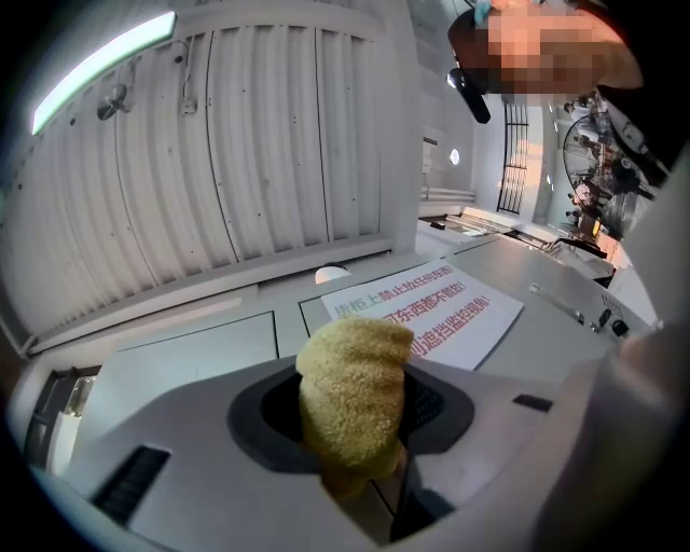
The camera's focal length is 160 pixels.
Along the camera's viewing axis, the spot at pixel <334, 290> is 20.2 centimeters out.
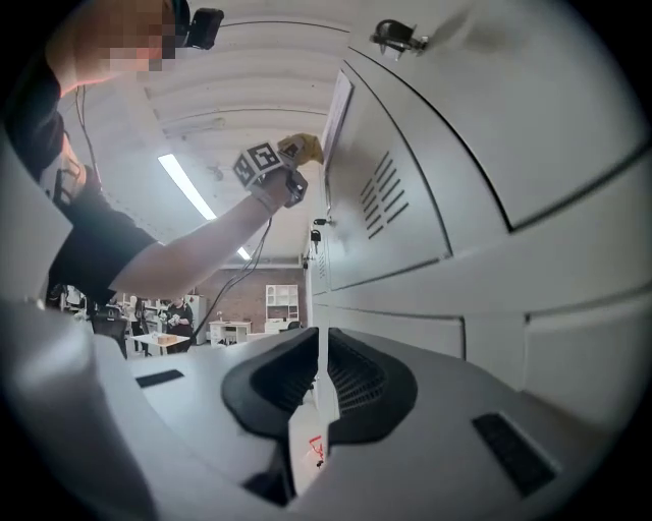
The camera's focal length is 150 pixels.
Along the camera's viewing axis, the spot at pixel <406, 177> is 9.7 centimeters out.
